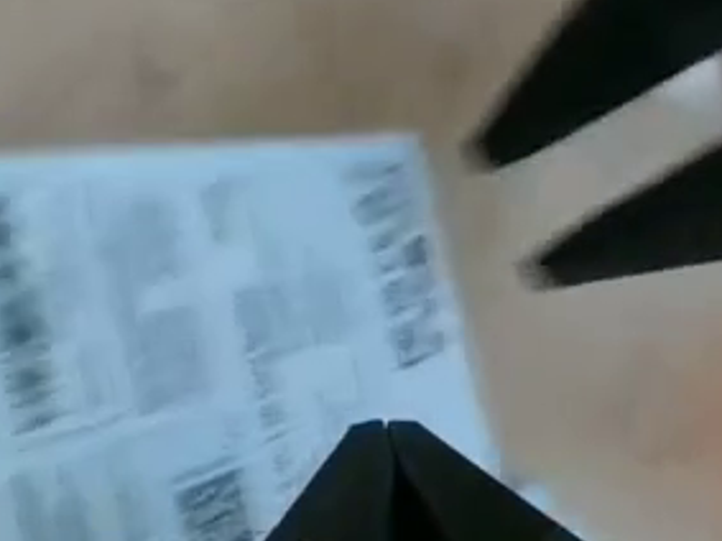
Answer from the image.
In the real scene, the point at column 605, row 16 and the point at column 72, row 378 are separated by 132 millimeters, point to point.
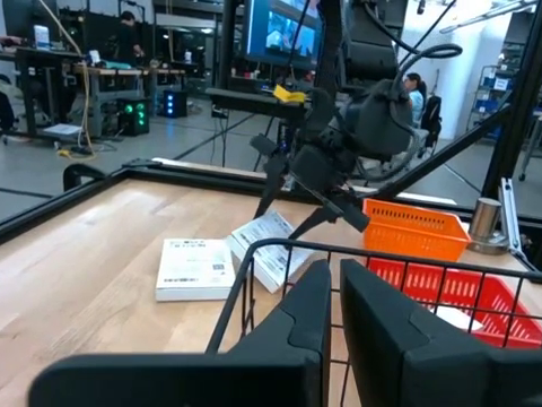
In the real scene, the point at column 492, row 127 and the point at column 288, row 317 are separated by 701 millimeters, point to point.
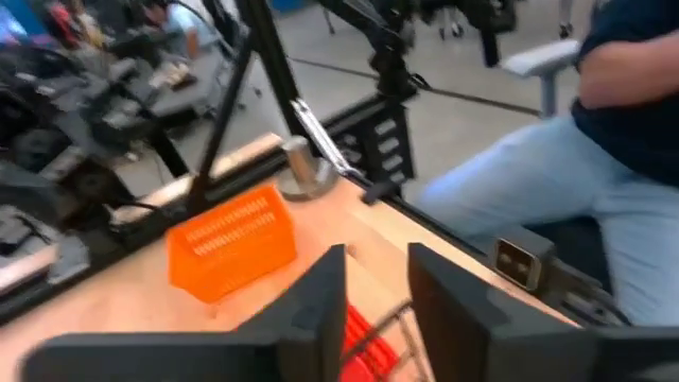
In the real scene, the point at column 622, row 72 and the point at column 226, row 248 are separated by 684 millimeters, point to point.
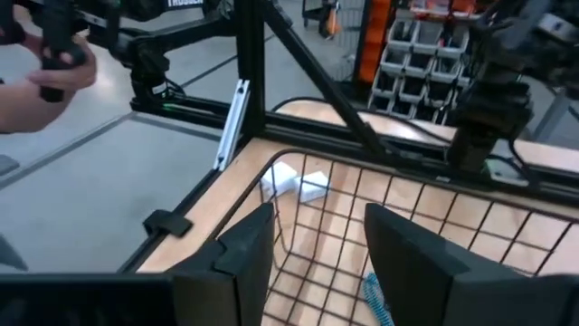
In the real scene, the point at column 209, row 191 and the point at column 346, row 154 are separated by 229 millimeters, point to point.
